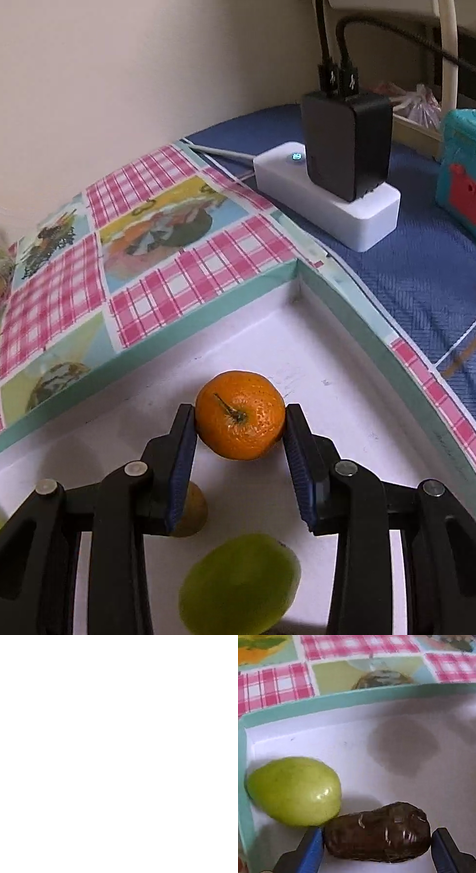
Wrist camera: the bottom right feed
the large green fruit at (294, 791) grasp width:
4cm.
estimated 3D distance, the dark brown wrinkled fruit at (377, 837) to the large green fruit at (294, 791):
5cm.
